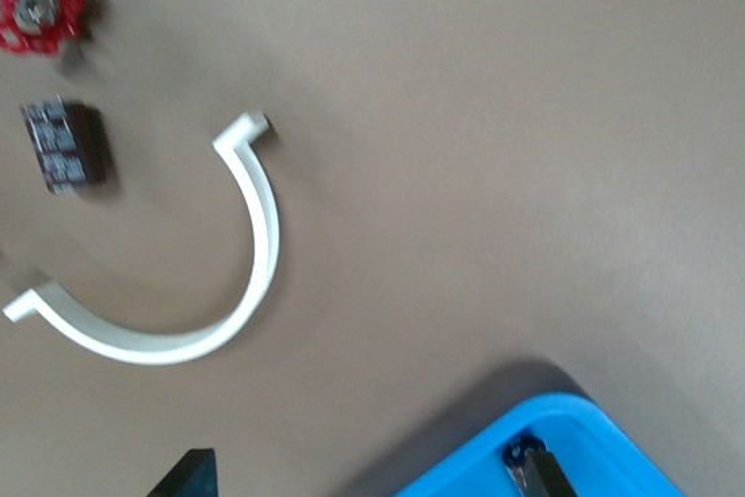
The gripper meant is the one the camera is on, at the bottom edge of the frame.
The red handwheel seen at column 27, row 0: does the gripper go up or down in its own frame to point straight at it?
up
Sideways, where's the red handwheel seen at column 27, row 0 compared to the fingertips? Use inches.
6.6 inches to the left
